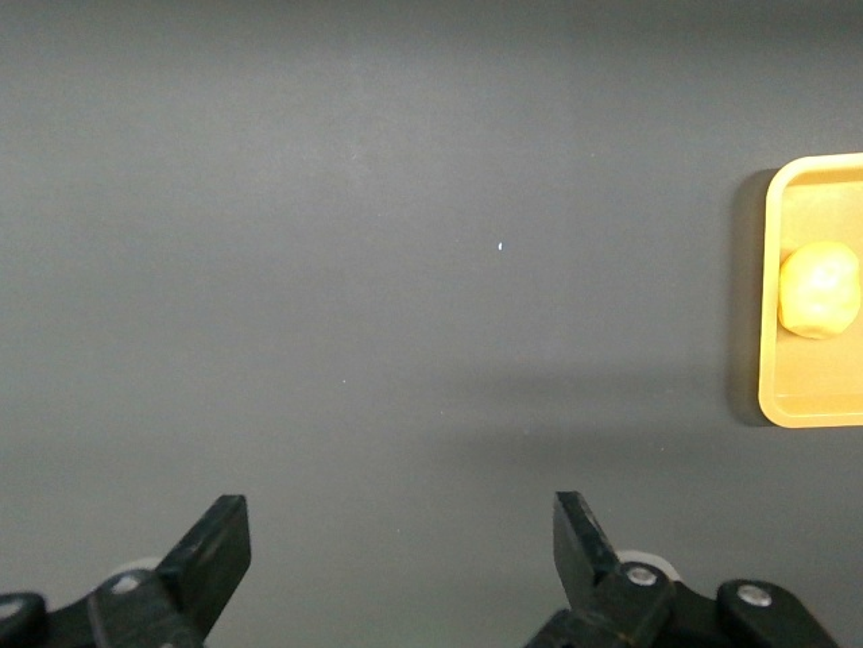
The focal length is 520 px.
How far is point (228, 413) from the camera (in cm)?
57.8
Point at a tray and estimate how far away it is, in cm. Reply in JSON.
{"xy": [796, 405], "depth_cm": 53.2}
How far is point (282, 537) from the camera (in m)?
0.60
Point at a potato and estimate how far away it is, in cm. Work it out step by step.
Location: (819, 290)
Edge pixels: (819, 242), (819, 338)
Span in pixels = 338 - 242 = 96 px
Physical span ≈ 8.9 cm
Distance = focal length × physical span / span in pixels = 520 × 8.9 / 96 = 48.2 cm
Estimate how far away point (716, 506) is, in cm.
56.8
